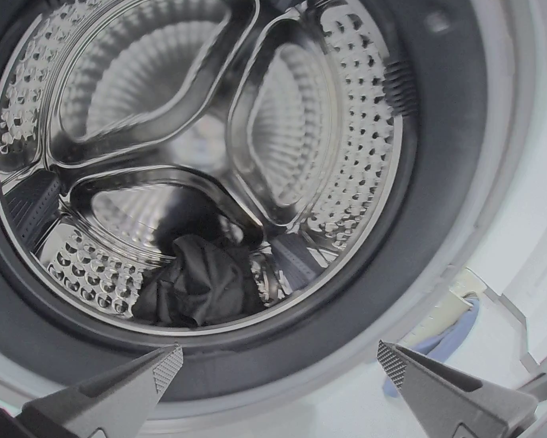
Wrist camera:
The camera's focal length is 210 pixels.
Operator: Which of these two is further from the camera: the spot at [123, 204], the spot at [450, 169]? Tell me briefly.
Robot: the spot at [123, 204]
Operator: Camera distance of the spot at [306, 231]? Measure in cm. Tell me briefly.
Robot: Maybe 42.3cm.
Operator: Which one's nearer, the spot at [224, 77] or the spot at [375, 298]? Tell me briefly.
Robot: The spot at [375, 298].
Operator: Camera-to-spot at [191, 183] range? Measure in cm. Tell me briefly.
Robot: Maybe 32.7cm.
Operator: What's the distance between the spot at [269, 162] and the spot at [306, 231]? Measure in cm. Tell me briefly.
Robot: Around 15.7cm.
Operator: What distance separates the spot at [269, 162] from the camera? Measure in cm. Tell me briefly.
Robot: 37.4cm or so.
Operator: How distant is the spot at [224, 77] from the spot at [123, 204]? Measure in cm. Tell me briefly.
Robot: Around 25.7cm.
